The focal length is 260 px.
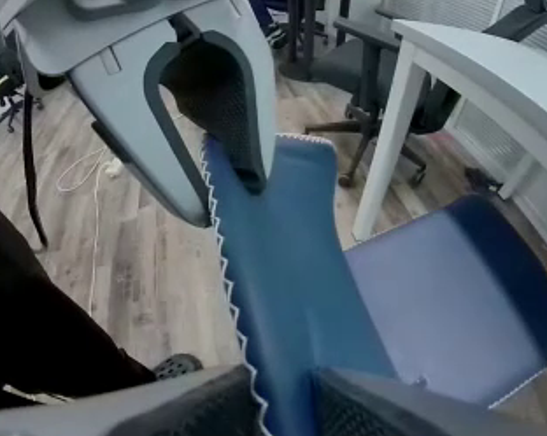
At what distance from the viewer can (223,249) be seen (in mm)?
113

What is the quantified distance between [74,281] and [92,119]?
4.703 feet

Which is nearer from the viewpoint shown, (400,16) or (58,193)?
(400,16)

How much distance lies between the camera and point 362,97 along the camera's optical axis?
93.5 cm

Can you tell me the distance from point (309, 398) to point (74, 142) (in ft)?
7.106

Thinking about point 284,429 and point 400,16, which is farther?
point 400,16

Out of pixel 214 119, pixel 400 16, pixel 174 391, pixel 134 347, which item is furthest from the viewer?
pixel 400 16

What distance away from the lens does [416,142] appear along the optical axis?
1433 millimetres

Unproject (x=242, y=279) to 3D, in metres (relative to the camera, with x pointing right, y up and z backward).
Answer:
(-0.014, -0.028, -0.120)

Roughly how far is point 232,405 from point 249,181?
12.1 cm

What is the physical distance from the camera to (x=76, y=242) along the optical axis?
1.084 meters

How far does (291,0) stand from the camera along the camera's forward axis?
1.811 meters

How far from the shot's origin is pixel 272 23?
233.9 centimetres

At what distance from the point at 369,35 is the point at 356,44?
509mm

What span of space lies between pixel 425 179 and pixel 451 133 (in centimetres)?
60.0

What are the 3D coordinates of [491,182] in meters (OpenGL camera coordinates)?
(1.193, 0.215, -1.184)

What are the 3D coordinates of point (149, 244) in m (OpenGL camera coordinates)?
(-0.522, -0.105, -1.059)

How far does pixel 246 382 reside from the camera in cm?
9.5

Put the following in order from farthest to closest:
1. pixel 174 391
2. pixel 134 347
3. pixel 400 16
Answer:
pixel 400 16 → pixel 134 347 → pixel 174 391

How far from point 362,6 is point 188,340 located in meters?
2.836

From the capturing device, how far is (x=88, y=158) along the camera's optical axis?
57.96 inches

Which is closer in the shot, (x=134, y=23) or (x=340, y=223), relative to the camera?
(x=134, y=23)

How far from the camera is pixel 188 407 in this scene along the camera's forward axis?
0.066 metres
